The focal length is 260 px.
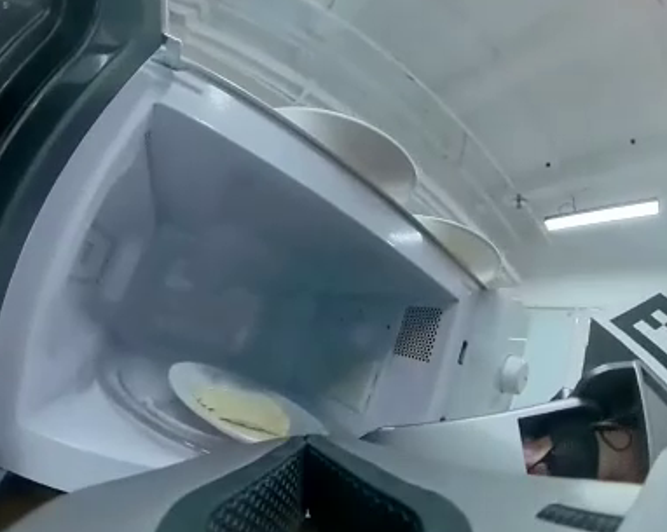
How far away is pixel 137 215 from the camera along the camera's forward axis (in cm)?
22.1

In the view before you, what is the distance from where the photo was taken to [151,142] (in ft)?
0.439

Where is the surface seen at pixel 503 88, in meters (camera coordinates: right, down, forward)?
(1.723, -1.832, 2.235)

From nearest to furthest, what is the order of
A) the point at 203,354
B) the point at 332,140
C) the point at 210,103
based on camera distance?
the point at 210,103
the point at 332,140
the point at 203,354

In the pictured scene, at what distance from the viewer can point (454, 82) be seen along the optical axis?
2.413 metres

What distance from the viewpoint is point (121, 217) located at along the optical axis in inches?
7.66

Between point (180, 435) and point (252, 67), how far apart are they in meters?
2.524

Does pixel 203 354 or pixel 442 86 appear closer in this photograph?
pixel 203 354

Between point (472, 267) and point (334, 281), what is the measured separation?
0.169 metres

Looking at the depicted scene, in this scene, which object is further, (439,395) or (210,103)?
(439,395)

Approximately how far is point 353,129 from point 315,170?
0.035 metres

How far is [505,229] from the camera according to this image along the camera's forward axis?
3.591 metres

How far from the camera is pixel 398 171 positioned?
17.6 centimetres

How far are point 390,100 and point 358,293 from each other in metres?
2.820

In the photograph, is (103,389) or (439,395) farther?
(439,395)

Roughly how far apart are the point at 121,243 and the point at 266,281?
0.676 feet

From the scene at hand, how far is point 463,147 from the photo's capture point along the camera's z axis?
2.820 m

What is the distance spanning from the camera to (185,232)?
0.329m

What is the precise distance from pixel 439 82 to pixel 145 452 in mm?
3358

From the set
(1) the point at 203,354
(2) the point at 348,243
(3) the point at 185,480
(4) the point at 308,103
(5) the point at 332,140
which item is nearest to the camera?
(3) the point at 185,480

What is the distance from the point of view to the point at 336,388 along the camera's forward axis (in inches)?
12.01

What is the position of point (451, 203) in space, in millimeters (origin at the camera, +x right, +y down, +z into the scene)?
(1298, -710, 2822)

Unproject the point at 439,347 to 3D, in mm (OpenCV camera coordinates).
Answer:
(100, 75, 231)
